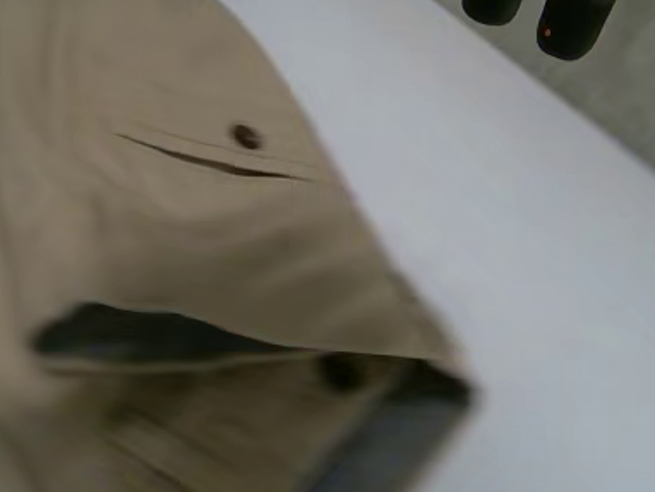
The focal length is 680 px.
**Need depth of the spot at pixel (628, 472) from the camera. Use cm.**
~32.2cm

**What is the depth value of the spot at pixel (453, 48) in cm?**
~64.3cm

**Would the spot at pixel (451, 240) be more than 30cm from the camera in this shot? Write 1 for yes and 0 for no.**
1

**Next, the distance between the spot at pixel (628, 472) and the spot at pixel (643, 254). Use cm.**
~22.2cm

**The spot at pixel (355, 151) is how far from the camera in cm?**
~41.5cm

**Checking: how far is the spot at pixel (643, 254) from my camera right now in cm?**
~50.0cm

